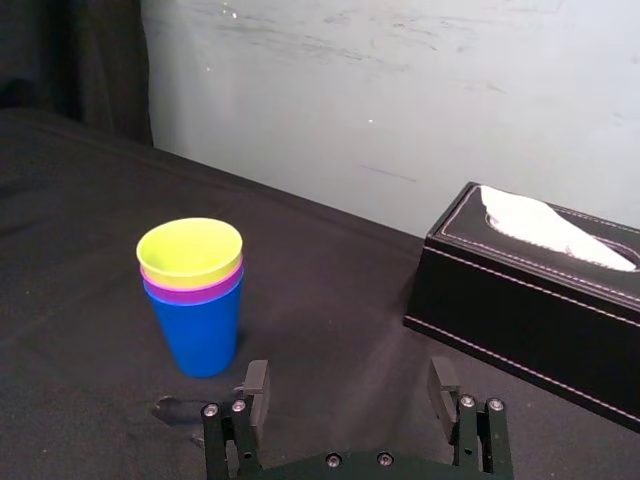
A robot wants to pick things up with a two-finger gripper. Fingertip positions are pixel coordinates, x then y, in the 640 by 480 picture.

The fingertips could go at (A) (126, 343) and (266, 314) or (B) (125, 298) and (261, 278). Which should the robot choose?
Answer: B

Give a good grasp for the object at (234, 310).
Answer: [[127, 290], [257, 270]]

